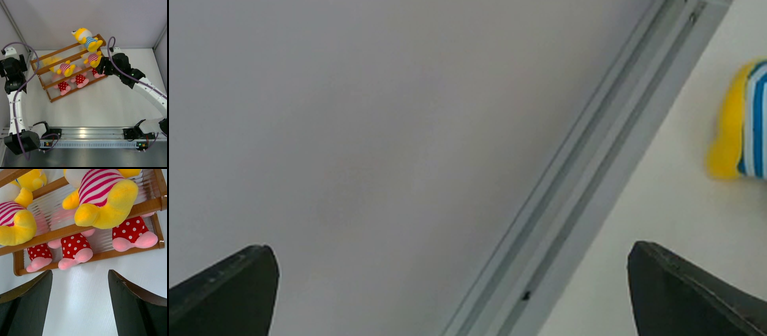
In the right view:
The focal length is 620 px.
### Say whether the arm needs to shift left or right to align with the aluminium rail at pixel <565, 258>.
Right.

### Suppose you drive the end effector forward by 32 centimetres. Would you still come up short of the aluminium rail at pixel <565, 258>? Answer yes or no.
No.

